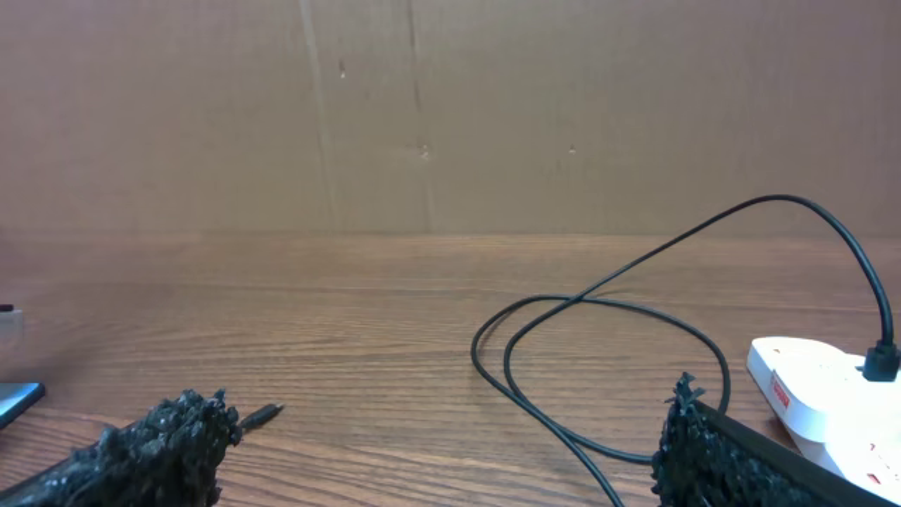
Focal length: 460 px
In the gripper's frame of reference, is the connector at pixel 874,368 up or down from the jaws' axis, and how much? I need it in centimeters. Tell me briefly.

Move 9.6 centimeters down.

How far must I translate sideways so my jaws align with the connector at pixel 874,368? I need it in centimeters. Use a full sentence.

The left/right displacement of the connector at pixel 874,368 relative to the tool tip is 24.3 centimeters to the right.

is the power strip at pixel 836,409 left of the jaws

No.

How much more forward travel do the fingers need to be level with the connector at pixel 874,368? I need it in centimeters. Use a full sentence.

The remaining forward travel before the fingers are even with the connector at pixel 874,368 is 13.7 centimeters.

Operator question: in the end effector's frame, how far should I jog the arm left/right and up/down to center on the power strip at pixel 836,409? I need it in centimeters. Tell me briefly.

Shift 21.9 centimeters to the right and 11.5 centimeters down.

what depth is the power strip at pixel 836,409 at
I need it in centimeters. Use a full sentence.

In this image, the depth of the power strip at pixel 836,409 is roughly 25.4 centimeters.

